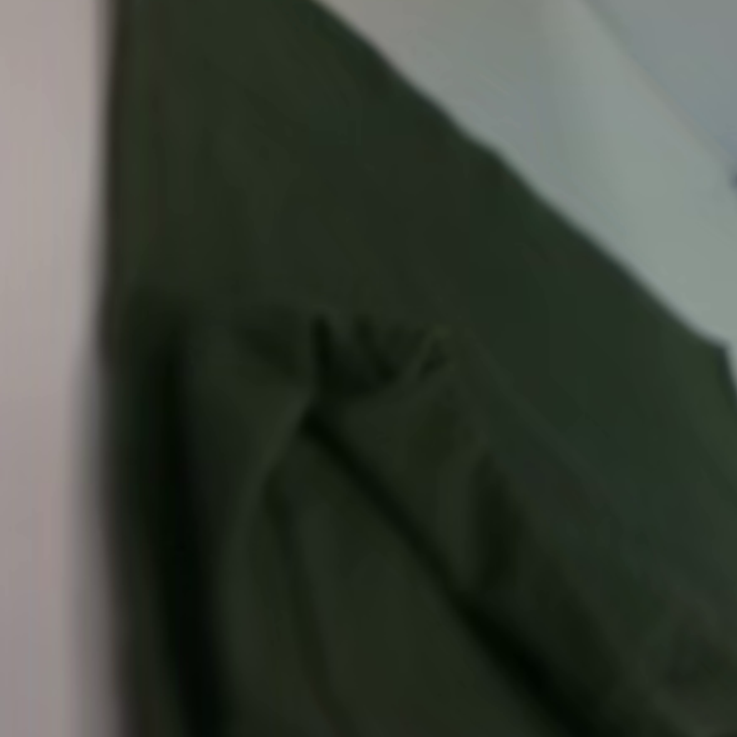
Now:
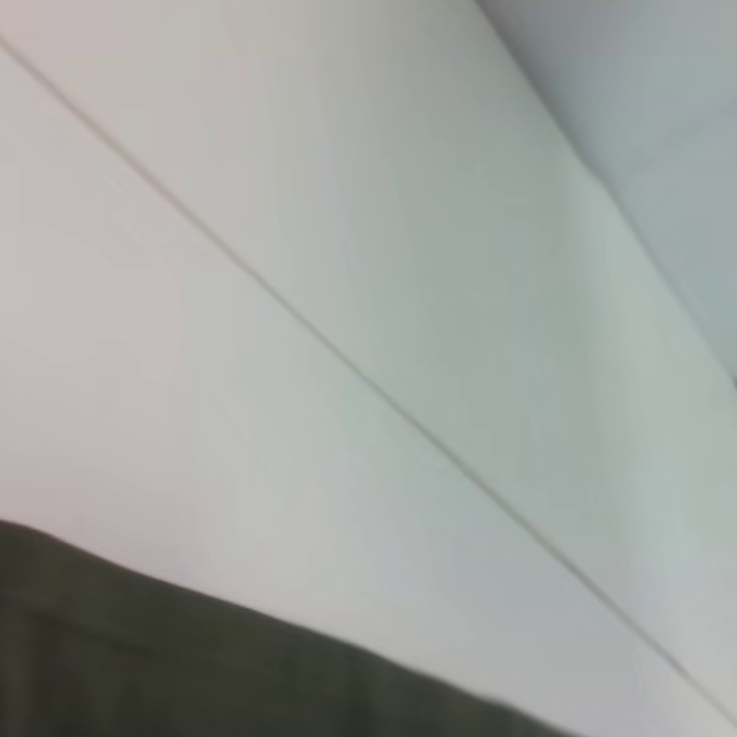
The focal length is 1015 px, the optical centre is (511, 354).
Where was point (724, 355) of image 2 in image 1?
[717, 132]
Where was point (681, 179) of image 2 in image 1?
out of view
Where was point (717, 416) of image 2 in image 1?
[716, 195]
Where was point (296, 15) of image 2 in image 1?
out of view
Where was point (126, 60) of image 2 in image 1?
out of view
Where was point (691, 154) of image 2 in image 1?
out of view
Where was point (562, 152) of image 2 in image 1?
out of view
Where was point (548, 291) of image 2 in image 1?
[518, 62]
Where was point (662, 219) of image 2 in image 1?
out of view
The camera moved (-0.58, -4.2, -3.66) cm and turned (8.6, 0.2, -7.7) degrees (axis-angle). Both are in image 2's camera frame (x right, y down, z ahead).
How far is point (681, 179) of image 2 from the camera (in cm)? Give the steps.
Same point in image 1: out of view, so can't triangulate
Depth ≈ 102.1 cm
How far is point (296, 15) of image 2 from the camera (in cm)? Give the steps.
Same point in image 1: out of view, so can't triangulate
Depth ≈ 53.1 cm
